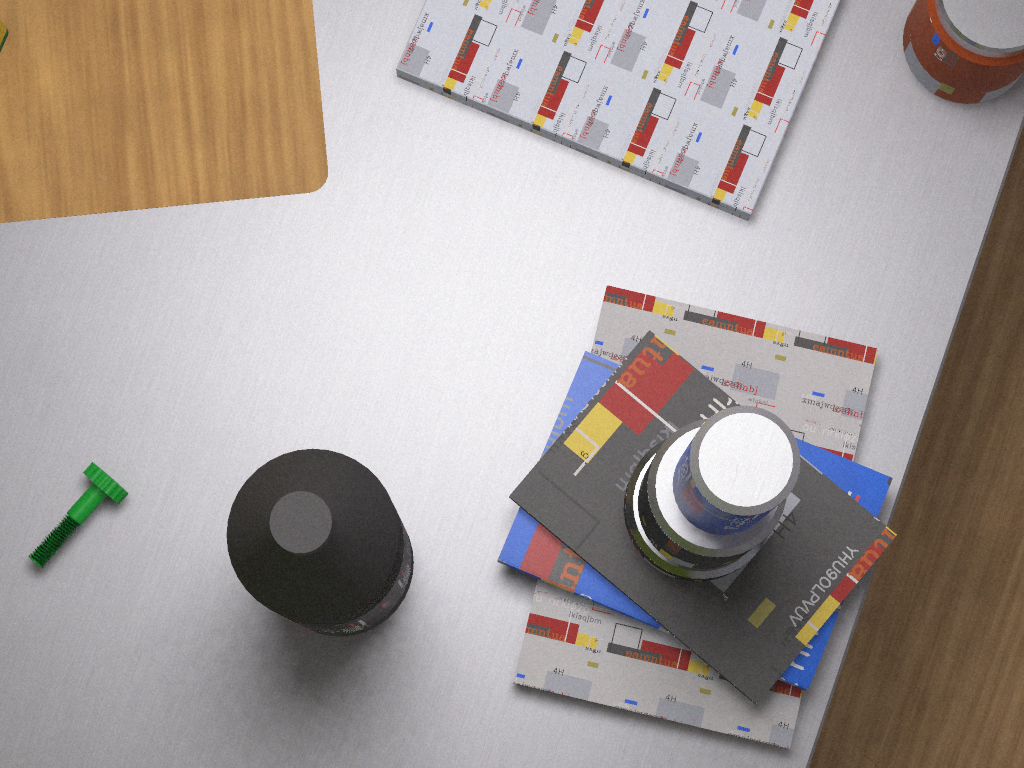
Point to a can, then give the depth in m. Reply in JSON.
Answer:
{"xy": [736, 470], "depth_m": 1.241}

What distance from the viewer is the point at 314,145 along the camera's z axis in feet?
5.236

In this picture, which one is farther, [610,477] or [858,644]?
[858,644]

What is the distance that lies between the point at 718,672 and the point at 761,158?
311mm

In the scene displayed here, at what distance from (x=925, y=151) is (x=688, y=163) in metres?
0.149

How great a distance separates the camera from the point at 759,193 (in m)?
1.572

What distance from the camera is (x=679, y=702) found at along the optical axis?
5.031 ft

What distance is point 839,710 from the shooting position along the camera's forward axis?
217.8cm

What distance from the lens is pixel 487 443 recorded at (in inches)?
61.92

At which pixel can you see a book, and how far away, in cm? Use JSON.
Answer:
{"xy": [733, 607], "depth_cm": 151.1}

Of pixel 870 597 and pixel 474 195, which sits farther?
pixel 870 597

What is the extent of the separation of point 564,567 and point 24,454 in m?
0.335

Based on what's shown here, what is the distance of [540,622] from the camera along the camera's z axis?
5.051ft

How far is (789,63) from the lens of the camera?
1582mm

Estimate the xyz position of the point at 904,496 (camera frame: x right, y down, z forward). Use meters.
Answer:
(0.332, 0.095, 2.202)

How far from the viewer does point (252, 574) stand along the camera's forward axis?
1.315m

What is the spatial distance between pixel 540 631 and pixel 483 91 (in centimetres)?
32.8

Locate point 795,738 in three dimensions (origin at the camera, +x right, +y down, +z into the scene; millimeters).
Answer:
(169, 211, 1550)
